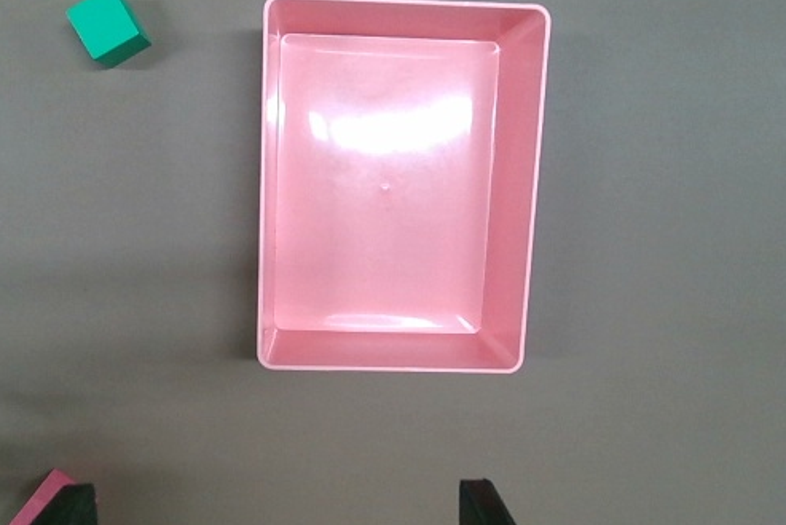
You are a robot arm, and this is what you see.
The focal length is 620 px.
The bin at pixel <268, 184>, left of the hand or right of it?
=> Left
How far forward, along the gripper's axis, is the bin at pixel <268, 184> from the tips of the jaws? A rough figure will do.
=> Roughly 17 in
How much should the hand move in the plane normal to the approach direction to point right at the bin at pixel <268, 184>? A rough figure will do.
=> Left by 1 in; up by 3 in
